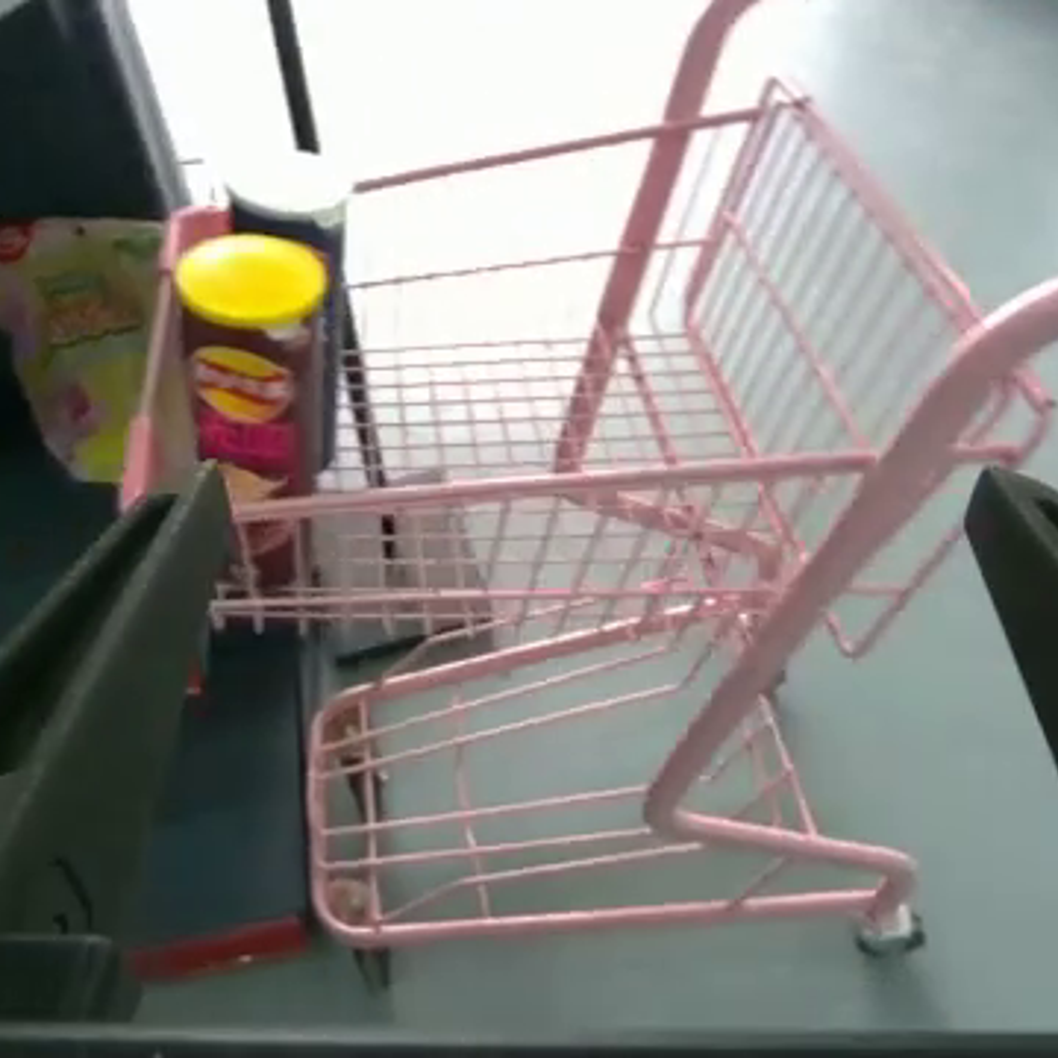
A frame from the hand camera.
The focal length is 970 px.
1. Could you tell me whether the yellow lid would fit into a gap 3.5 cm wide? Write 1 for yes and 0 for no.
0
